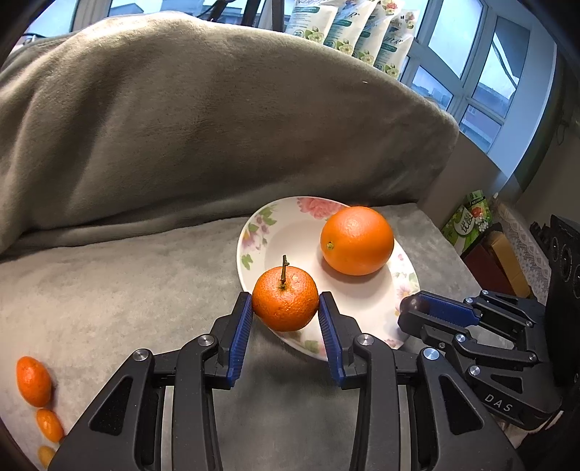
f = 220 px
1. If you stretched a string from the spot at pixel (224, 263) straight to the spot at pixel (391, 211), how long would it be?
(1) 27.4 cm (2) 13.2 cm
1
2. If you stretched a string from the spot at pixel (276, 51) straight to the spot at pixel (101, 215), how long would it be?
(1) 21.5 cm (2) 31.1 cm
1
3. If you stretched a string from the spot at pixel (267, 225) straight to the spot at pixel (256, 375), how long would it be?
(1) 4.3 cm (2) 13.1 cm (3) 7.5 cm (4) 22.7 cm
2
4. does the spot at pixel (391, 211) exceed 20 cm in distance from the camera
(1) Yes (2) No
1
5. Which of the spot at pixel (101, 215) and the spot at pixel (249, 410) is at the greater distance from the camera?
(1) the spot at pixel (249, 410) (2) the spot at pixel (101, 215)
2
